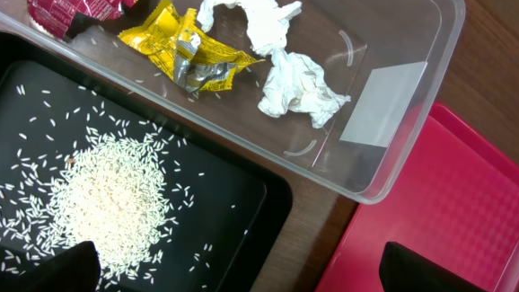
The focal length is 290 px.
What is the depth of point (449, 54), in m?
0.235
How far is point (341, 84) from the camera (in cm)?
31.5
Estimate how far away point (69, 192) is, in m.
0.246
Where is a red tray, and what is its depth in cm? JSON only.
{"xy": [452, 211], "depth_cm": 37.5}
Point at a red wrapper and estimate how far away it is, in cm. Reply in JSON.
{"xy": [55, 5], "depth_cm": 21.4}
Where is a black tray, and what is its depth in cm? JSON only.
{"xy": [1, 63], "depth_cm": 22.0}
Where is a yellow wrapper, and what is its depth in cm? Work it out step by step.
Position in the image: (162, 39)
Endpoints: (148, 17), (232, 85)
Span in the image = sqrt((232 - 148)^2 + (85 - 17)^2) = 108 px
Real span: about 9.0 cm
Distance = focal length * real span / span in the image = 290 * 9.0 / 108 = 24.2 cm
